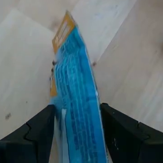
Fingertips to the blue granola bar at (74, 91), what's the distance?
2.2 centimeters.
